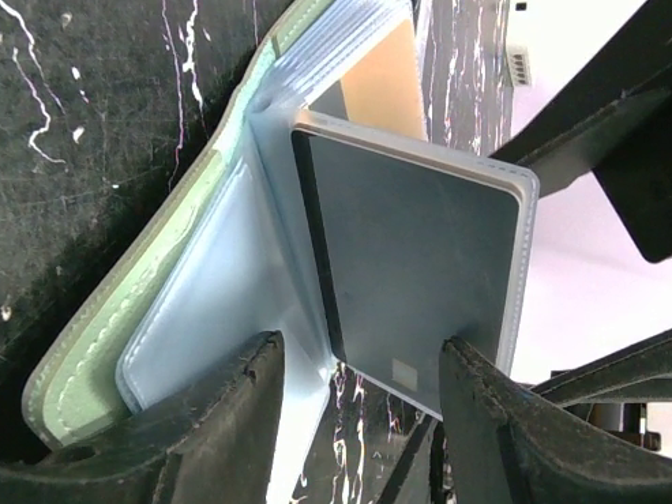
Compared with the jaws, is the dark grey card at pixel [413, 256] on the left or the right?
right
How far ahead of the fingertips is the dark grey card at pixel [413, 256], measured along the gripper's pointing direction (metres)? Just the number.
0.007
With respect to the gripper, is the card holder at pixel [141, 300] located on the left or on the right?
left
